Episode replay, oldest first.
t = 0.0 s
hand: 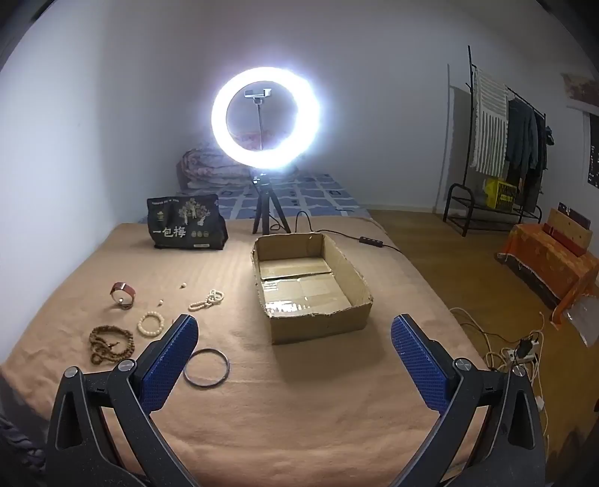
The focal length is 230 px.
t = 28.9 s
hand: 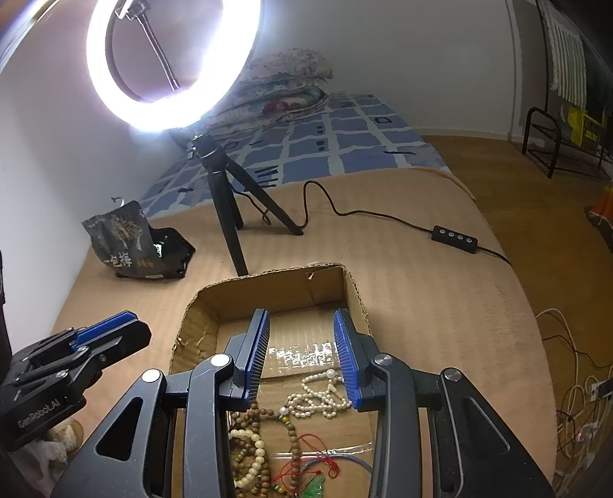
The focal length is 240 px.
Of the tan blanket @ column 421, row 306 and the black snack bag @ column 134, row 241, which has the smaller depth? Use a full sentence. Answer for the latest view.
When the tan blanket @ column 421, row 306 and the black snack bag @ column 134, row 241 are compared by distance to the camera, the closer is the tan blanket.
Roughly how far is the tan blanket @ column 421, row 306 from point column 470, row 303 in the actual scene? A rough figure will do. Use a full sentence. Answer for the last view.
The vector from the tan blanket @ column 421, row 306 to point column 470, row 303 has a length of 0.06 m.
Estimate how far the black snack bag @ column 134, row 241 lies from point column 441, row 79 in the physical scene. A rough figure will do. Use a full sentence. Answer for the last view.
A string stretched from point column 441, row 79 to the black snack bag @ column 134, row 241 would measure 1.71 m.
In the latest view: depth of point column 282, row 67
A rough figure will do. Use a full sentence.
Along the camera's viewing axis, point column 282, row 67 is 0.70 m out.
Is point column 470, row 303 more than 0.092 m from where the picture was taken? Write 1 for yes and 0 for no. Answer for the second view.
1
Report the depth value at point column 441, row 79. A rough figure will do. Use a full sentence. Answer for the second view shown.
The depth at point column 441, row 79 is 0.97 m.
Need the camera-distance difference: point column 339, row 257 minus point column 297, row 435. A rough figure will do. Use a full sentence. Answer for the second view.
The depth offset of point column 339, row 257 relative to point column 297, row 435 is 0.14 m.
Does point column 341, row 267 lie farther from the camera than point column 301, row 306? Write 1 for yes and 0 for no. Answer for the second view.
0
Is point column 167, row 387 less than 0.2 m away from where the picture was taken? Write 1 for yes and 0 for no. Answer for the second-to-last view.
1
